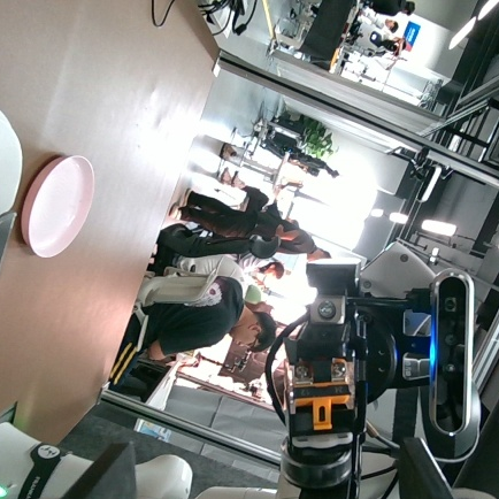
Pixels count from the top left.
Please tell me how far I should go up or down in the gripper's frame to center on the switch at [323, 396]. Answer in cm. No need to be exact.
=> down: 4 cm
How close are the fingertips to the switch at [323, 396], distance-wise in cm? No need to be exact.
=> 16 cm
